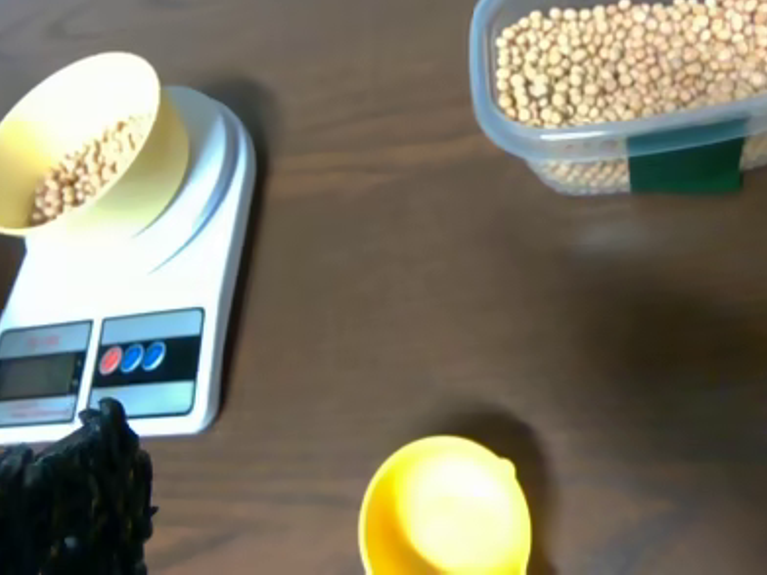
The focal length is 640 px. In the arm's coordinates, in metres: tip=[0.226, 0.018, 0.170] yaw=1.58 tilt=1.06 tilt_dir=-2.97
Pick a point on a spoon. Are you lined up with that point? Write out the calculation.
Spoon: pixel (443, 507)
Going straight down, the gripper lands: below the image
Gap right in the image ≈ -0.046 m
Gap up in the image ≈ 0.023 m
Image right, in the arm's axes = (cos(yaw), sin(yaw)) = (cos(1.58), sin(1.58)) = (-0.009, 1.000)
Image up, in the arm's axes = (-sin(yaw), cos(yaw)) = (-1.000, -0.009)
Move = gap right × image right + gap up × image up = -0.046 × (-0.009, 1.000) + 0.023 × (-1.000, -0.009) = (-0.023, -0.046) m
New position = tip + move = (0.226, 0.018) + (-0.023, -0.046) = (0.203, -0.028) m
Distance to move = √((-0.023)² + (-0.046)²) = 0.051 m
Lined up (within 0.02 m)? 0.051 ≥ 0.02, so no
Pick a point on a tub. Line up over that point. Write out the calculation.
Tub: pixel (672, 57)
Going straight down, the gripper lands: below the image
Gap right in the image ≈ 0.076 m
Gap up in the image ≈ 0.205 m
Image right, in the arm's axes = (cos(yaw), sin(yaw)) = (cos(1.58), sin(1.58)) = (-0.009, 1.000)
Image up, in the arm's axes = (-sin(yaw), cos(yaw)) = (-1.000, -0.009)
Move = gap right × image right + gap up × image up = 0.076 × (-0.009, 1.000) + 0.205 × (-1.000, -0.009) = (-0.206, 0.074) m
New position = tip + move = (0.226, 0.018) + (-0.206, 0.074) = (0.020, 0.092) m
Distance to move = √((-0.206)² + 0.074²) = 0.219 m
Lined up before the move (within 0.02 m)? 0.219 ≥ 0.02, so no
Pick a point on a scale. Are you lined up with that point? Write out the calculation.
Scale: pixel (141, 292)
Going straight down, the gripper lands: below the image
Gap right in the image ≈ -0.216 m
Gap up in the image ≈ 0.139 m
Image right, in the arm's axes = (cos(yaw), sin(yaw)) = (cos(1.58), sin(1.58)) = (-0.009, 1.000)
Image up, in the arm's axes = (-sin(yaw), cos(yaw)) = (-1.000, -0.009)
Move = gap right × image right + gap up × image up = -0.216 × (-0.009, 1.000) + 0.139 × (-1.000, -0.009) = (-0.137, -0.217) m
New position = tip + move = (0.226, 0.018) + (-0.137, -0.217) = (0.089, -0.199) m
Distance to move = √((-0.137)² + (-0.217)²) = 0.257 m
Lined up (within 0.02 m)? 0.257 ≥ 0.02, so no
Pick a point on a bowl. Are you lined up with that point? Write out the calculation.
Bowl: pixel (67, 145)
Going straight down, the gripper lands: below the image
Gap right in the image ≈ -0.272 m
Gap up in the image ≈ 0.231 m
Image right, in the arm's axes = (cos(yaw), sin(yaw)) = (cos(1.58), sin(1.58)) = (-0.009, 1.000)
Image up, in the arm's axes = (-sin(yaw), cos(yaw)) = (-1.000, -0.009)
Move = gap right × image right + gap up × image up = -0.272 × (-0.009, 1.000) + 0.231 × (-1.000, -0.009) = (-0.229, -0.274) m
New position = tip + move = (0.226, 0.018) + (-0.229, -0.274) = (-0.003, -0.256) m
Distance to move = √((-0.229)² + (-0.274)²) = 0.357 m
Lined up (within 0.02 m)? 0.357 ≥ 0.02, so no
